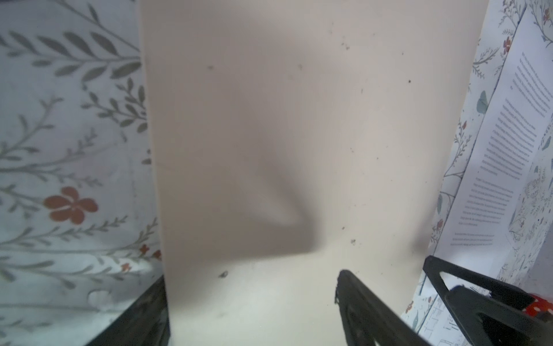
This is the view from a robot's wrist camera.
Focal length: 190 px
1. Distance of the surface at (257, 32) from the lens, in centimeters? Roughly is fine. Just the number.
8
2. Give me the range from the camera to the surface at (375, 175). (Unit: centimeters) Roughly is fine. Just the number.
12
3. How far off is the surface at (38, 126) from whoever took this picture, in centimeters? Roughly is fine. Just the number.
7
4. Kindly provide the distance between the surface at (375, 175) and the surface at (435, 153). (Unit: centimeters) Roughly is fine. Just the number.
9
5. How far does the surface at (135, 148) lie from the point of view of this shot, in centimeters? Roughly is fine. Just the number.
8
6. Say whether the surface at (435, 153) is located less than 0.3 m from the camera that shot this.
Yes
